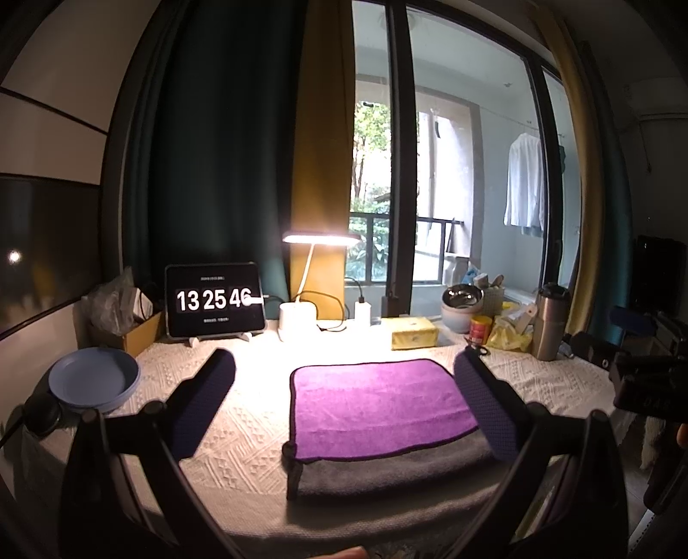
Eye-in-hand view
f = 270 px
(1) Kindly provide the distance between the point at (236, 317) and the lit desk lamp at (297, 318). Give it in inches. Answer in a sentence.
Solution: A string stretched from the point at (236, 317) to the lit desk lamp at (297, 318) would measure 6.0 inches.
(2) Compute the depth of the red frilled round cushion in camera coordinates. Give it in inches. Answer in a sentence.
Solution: There isn't a red frilled round cushion in this view.
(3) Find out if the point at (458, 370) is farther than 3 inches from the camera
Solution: Yes.
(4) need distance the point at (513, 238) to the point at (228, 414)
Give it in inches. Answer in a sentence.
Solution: Between the point at (513, 238) and the point at (228, 414), the distance is 109.6 inches.
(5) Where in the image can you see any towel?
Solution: (379, 409)
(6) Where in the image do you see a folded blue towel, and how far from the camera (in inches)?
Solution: I can't answer that: there isn't a folded blue towel in the photo.
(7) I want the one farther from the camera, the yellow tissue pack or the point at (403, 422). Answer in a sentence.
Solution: Comparing how far the yellow tissue pack and the point at (403, 422) are from the camera, the farther is the yellow tissue pack.
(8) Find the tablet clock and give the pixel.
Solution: (215, 299)
